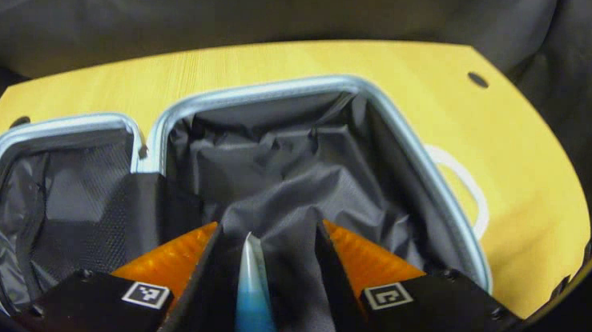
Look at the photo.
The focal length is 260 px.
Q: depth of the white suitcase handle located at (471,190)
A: 0.265 m.
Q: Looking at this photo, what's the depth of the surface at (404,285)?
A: 0.078 m.
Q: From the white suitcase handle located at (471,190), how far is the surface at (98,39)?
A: 0.570 m.
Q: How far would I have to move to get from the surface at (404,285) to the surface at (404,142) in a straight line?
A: 0.159 m.
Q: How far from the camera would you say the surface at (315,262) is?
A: 0.198 m.
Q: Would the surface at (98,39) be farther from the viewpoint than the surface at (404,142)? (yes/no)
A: Yes.
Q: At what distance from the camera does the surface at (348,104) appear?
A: 0.249 m.
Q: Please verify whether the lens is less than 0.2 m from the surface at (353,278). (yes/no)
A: Yes.
